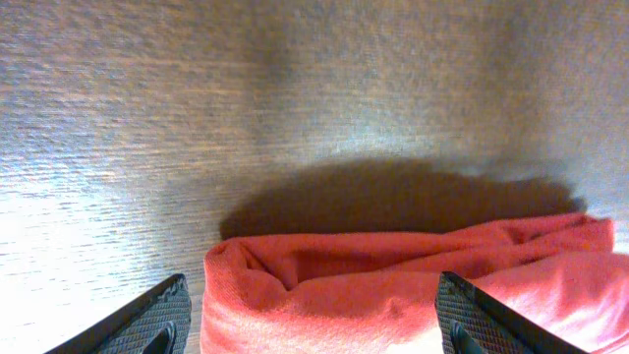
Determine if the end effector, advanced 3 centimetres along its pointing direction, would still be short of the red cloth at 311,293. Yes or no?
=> No.
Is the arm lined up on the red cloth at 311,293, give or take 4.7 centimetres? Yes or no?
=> Yes.
